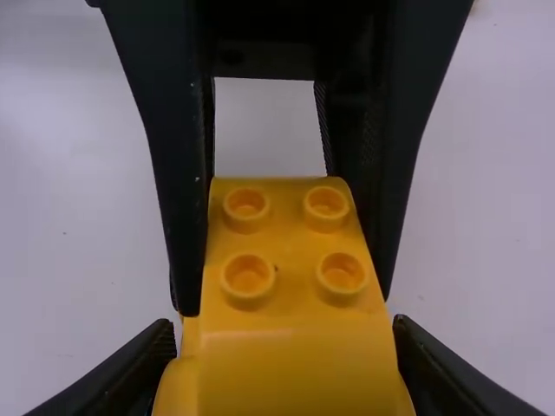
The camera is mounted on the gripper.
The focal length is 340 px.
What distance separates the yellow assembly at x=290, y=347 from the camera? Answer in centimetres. 6.1 cm
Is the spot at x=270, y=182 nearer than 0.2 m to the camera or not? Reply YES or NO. YES
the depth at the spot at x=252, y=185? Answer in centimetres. 8.3 cm
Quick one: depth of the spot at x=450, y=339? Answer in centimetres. 11.5 cm
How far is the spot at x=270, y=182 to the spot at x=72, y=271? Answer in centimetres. 9.1 cm
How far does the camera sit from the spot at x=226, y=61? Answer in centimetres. 11.0 cm
